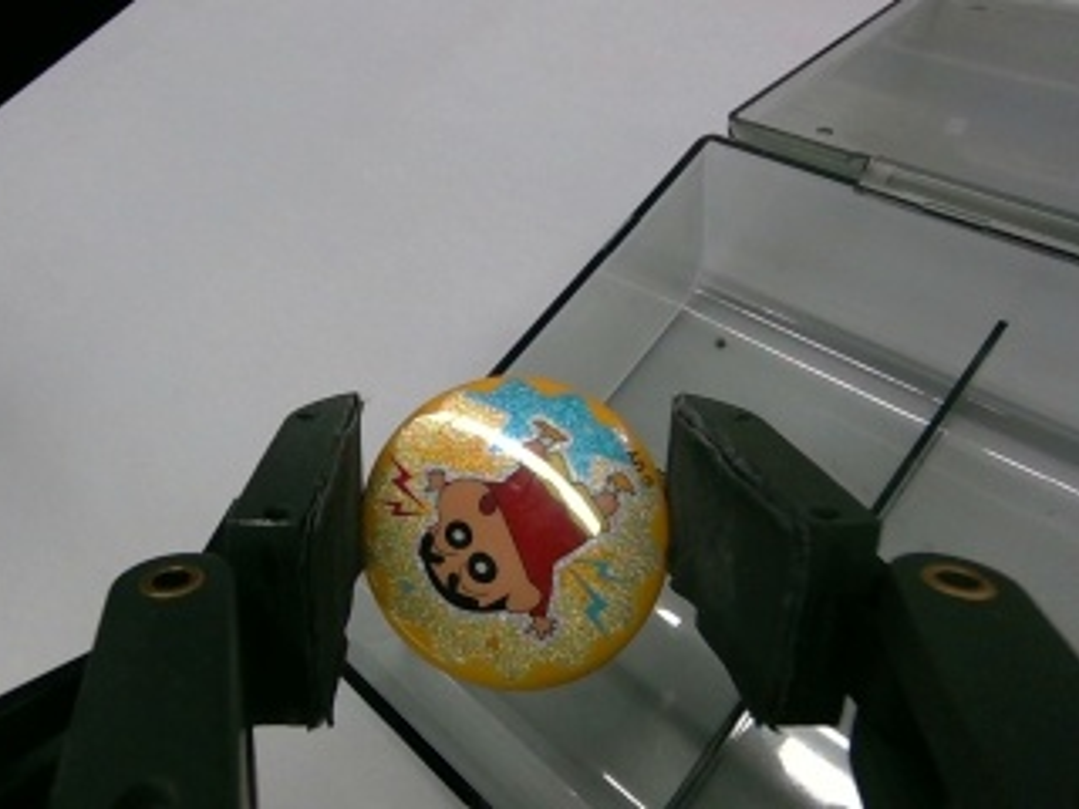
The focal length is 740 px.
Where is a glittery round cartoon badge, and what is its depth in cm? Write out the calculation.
Pixel: (514, 500)
Endpoints: (515, 379), (515, 685)
Apparent size = 685 - 379 = 306 px
Actual size ≈ 3.8 cm
Depth = focal length · actual size / apparent size = 740 · 3.8 / 306 = 9.2 cm
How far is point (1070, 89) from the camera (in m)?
0.18
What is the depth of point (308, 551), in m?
0.07
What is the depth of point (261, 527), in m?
0.07
